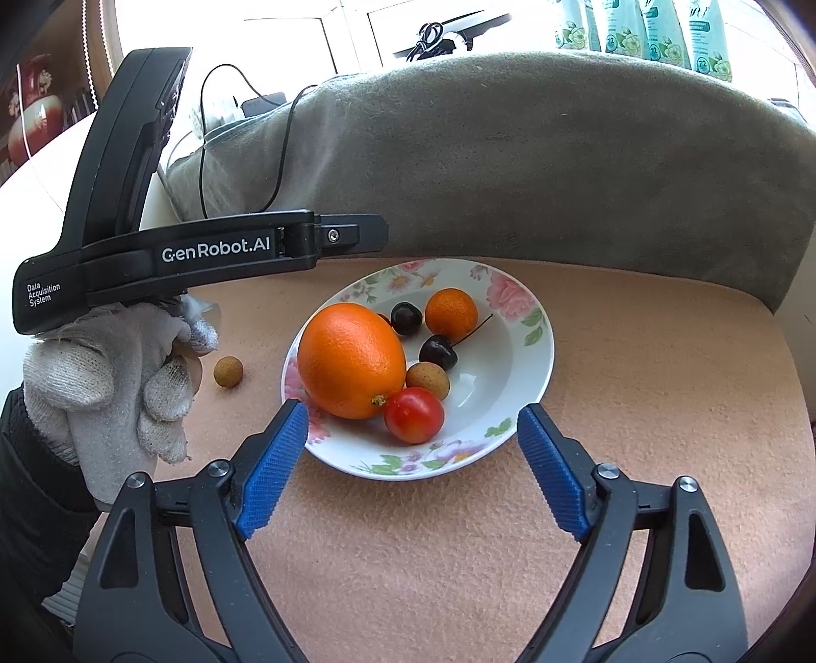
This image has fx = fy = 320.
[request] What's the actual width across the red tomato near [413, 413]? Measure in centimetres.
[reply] The red tomato near [413, 413]: about 3.2 centimetres.
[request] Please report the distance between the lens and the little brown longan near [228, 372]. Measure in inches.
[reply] That's 9.5 inches.
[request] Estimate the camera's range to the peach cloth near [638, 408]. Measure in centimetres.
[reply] Somewhere near 15.1 centimetres.
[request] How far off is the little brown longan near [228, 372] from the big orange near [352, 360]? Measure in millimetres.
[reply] The distance is about 152 millimetres.
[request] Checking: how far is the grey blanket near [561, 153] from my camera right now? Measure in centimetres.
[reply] Maybe 17.6 centimetres.
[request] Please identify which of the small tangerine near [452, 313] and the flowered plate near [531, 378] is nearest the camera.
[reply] Going with the flowered plate.
